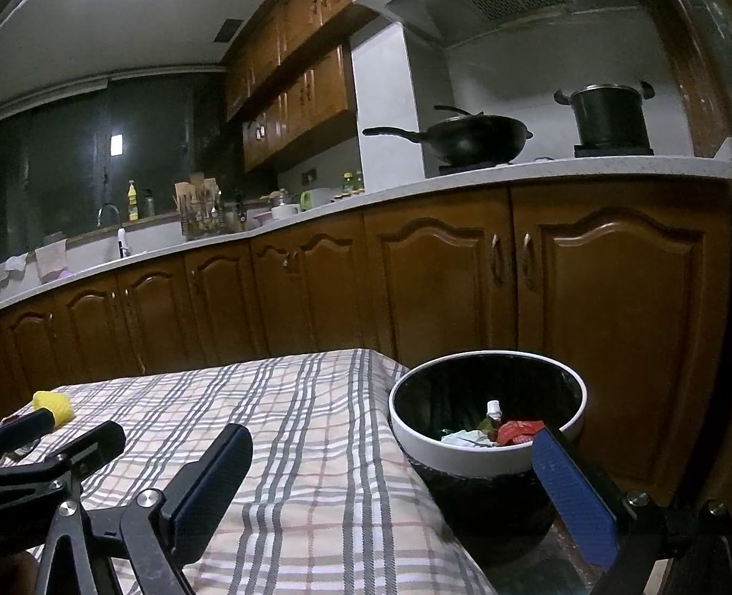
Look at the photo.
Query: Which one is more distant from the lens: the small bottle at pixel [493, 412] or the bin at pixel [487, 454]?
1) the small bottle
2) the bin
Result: 1
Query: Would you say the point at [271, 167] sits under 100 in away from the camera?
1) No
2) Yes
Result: 2
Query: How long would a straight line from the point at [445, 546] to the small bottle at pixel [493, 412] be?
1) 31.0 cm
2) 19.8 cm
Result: 2
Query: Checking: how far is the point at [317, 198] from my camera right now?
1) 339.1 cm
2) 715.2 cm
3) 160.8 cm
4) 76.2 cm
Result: 3
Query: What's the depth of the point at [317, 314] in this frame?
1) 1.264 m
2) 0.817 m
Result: 1
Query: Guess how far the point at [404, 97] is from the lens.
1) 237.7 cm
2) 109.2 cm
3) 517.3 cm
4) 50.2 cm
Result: 2
